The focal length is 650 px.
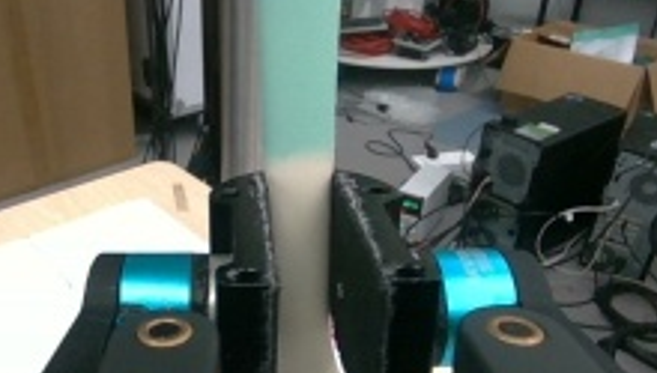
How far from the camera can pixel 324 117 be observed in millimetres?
93

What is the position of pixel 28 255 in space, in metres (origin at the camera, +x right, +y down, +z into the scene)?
(-0.282, 0.064, 0.574)

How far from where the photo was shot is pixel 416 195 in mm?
1802

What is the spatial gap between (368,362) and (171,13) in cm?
195.6

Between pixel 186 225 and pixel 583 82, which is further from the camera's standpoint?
pixel 583 82

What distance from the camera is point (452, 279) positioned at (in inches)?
3.10

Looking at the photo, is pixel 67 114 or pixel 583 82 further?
pixel 583 82

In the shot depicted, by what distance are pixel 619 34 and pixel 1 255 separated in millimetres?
2620

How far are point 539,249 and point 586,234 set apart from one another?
0.13m

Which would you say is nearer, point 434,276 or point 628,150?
point 434,276

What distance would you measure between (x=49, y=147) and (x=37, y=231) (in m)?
1.48

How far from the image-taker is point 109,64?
79.95 inches

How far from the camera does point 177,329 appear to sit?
0.06 m

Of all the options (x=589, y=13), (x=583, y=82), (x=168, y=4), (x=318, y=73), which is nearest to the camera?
(x=318, y=73)

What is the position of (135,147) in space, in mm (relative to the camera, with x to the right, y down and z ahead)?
(-691, -139, 2250)

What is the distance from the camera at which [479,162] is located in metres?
1.78

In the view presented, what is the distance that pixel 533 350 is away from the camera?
2.55 inches

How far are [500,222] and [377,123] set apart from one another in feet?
3.19

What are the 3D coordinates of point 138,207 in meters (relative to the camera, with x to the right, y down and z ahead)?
(-0.202, 0.022, 0.668)

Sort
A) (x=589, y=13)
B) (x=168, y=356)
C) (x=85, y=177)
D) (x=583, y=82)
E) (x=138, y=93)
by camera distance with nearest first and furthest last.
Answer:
(x=168, y=356) < (x=85, y=177) < (x=138, y=93) < (x=583, y=82) < (x=589, y=13)

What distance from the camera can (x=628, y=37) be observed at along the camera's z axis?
2.67 metres

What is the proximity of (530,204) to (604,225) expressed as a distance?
7.96 inches

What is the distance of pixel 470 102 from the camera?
2.91 meters
